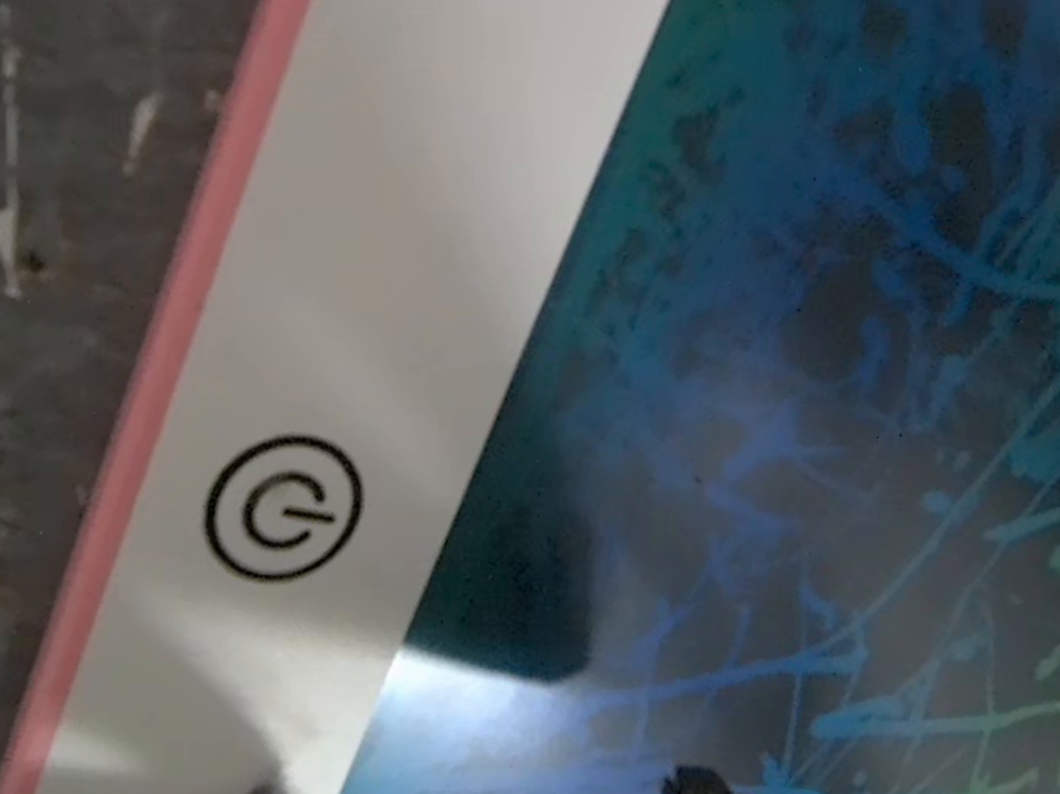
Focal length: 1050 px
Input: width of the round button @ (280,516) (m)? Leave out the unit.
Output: 0.013
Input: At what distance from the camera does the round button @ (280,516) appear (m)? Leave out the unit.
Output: 0.087
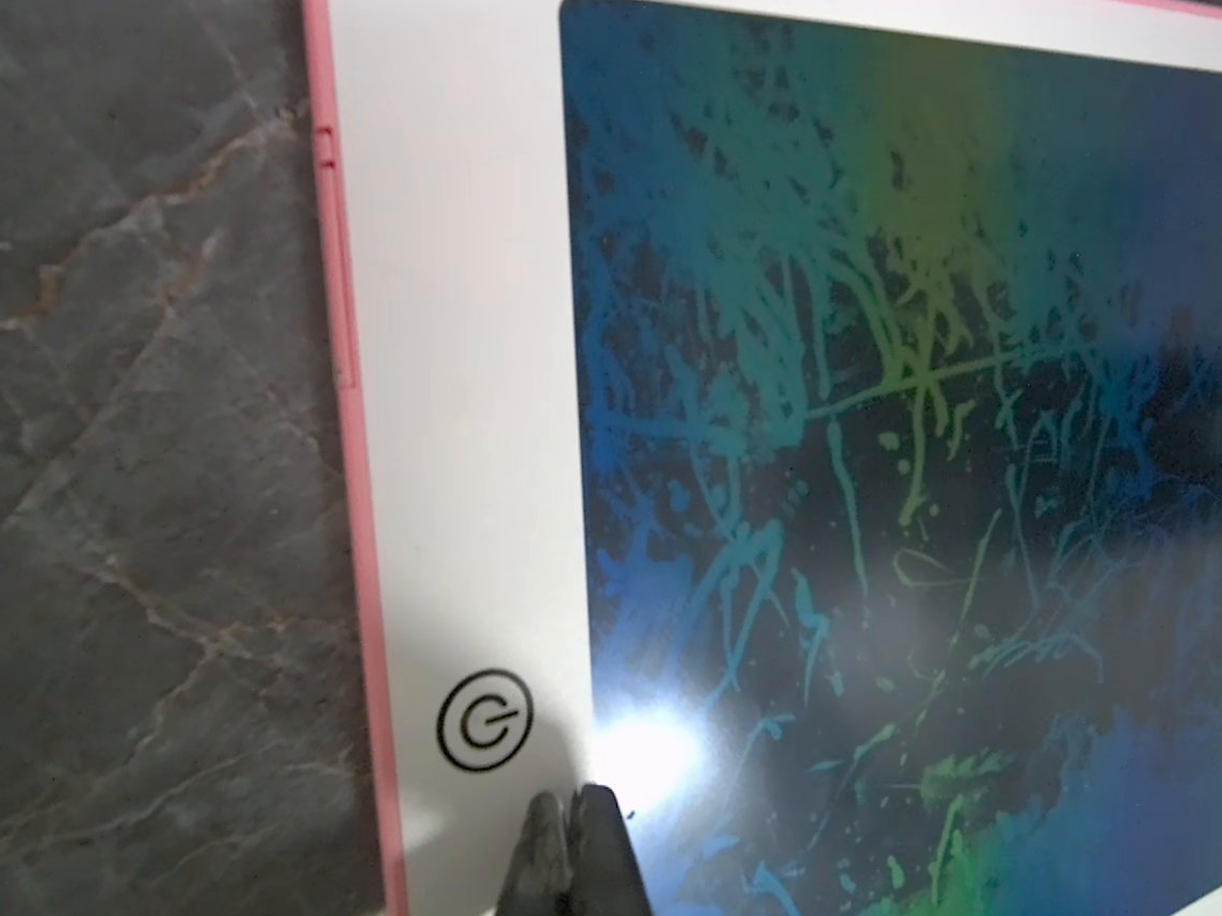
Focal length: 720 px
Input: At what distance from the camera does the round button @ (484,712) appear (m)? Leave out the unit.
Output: 0.092
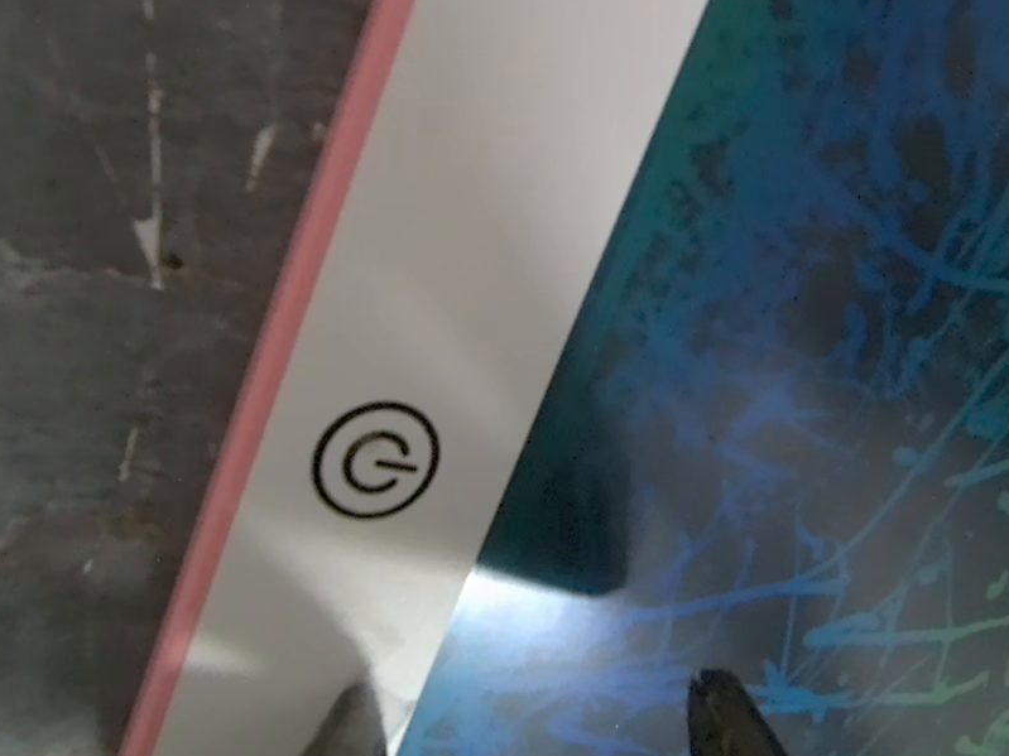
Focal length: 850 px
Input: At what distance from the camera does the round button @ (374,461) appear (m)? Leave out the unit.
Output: 0.088
